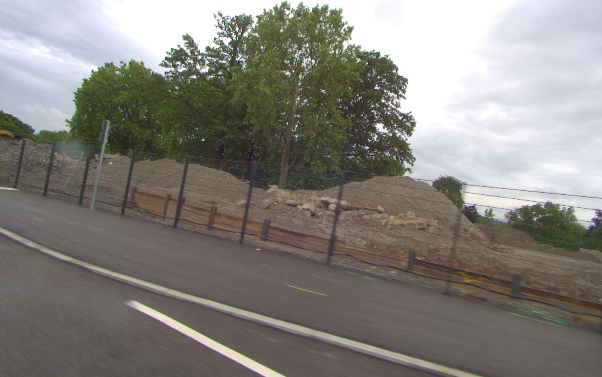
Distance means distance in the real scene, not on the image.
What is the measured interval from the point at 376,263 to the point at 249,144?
1275 inches

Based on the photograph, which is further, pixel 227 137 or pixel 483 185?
pixel 227 137

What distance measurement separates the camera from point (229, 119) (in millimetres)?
42926

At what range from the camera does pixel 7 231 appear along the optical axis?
6425mm

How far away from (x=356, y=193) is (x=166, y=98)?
30430 millimetres

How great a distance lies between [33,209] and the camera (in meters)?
9.63

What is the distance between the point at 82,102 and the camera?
6749cm

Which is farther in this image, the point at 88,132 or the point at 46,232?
the point at 88,132

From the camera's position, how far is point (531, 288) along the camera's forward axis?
1004 centimetres

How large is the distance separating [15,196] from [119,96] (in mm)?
67021

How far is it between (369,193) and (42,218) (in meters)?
20.6

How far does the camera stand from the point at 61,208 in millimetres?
10491

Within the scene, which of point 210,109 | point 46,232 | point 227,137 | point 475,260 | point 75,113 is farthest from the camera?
point 75,113

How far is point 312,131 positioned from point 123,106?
2385 inches

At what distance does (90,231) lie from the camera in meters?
7.51

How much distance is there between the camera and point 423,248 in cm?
1721

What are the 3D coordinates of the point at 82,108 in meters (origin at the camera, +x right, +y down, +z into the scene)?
(-43.88, -15.39, 68.50)

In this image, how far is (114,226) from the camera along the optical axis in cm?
869

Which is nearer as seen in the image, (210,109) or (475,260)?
(475,260)

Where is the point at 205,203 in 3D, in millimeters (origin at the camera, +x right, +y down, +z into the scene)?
(-6988, 1035, 24621)

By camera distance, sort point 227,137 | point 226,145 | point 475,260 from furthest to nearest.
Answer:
point 226,145, point 227,137, point 475,260

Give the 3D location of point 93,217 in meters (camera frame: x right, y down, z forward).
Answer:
(-5.97, 0.81, 9.73)

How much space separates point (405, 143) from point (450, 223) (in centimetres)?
2594
